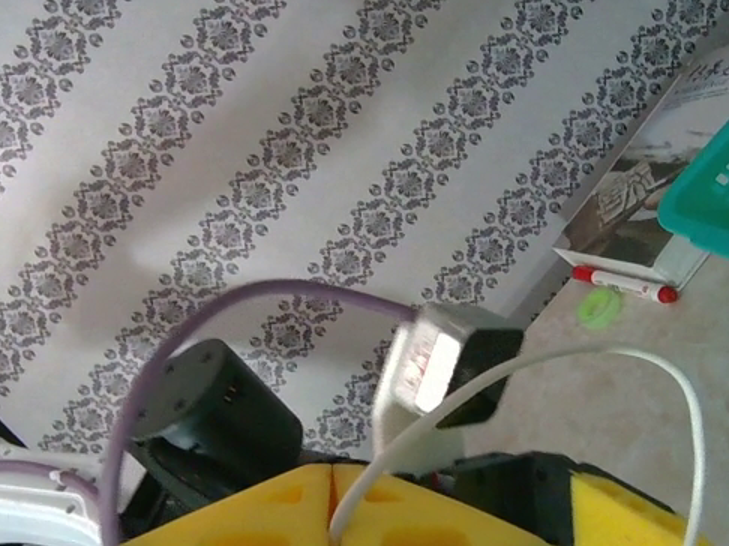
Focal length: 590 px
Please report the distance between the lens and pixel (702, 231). ~394 mm
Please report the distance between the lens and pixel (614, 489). ~242 mm
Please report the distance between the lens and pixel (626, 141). ~731 mm
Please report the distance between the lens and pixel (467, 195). ~722 mm
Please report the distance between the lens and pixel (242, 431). ~241 mm
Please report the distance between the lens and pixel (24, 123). ~632 mm
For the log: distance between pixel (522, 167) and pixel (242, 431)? ~571 mm
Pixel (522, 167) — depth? ~723 mm
